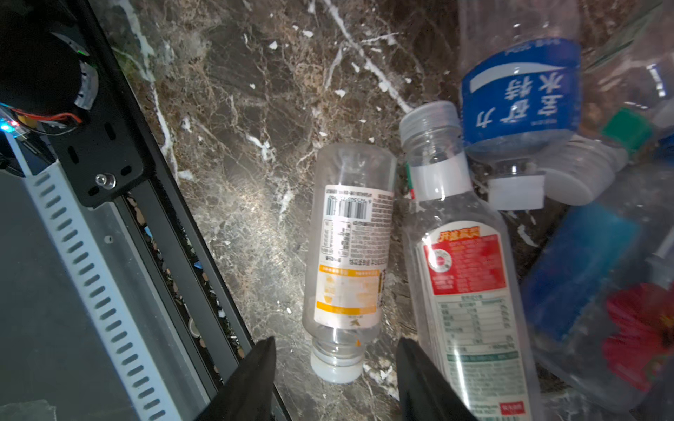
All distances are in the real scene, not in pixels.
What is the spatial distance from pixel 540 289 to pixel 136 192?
1.095 ft

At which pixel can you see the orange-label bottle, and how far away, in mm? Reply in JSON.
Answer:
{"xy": [347, 255], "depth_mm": 146}

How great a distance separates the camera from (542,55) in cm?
12.8

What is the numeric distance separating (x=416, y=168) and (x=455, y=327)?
0.317 ft

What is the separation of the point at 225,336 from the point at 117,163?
0.172 metres

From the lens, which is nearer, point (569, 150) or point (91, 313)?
point (569, 150)

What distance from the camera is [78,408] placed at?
22.0 centimetres

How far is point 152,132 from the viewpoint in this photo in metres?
0.213

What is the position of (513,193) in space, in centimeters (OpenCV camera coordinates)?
(11.5, -1.5, 15.1)

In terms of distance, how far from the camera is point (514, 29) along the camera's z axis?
5.34 inches

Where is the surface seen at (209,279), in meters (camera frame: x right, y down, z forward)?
(-0.112, 0.053, 0.213)

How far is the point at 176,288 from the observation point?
22.0 cm

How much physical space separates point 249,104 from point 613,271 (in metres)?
0.273

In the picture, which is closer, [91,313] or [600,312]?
[600,312]

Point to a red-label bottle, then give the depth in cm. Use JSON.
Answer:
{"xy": [467, 262], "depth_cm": 13.7}

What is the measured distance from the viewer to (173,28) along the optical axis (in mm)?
209

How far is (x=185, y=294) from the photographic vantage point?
215 mm

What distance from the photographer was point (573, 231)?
0.165 meters

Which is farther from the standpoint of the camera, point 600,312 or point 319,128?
point 319,128
